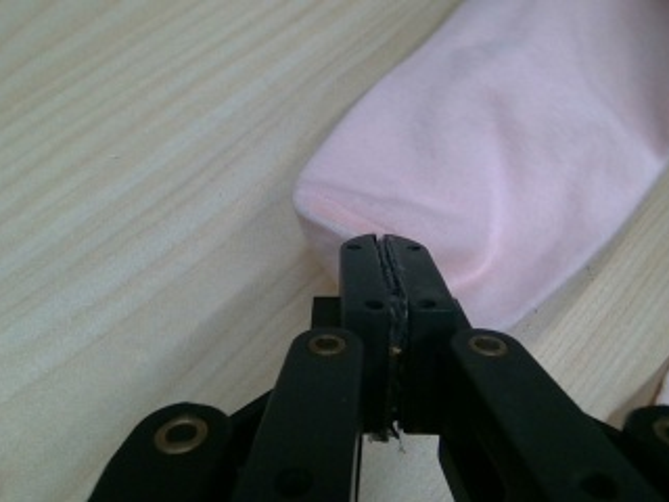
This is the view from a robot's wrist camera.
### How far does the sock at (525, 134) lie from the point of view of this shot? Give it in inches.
6

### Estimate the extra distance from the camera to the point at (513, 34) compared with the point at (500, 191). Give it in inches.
1

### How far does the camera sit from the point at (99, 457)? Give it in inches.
5

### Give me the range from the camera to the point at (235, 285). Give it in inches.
5

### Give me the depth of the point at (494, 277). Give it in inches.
5

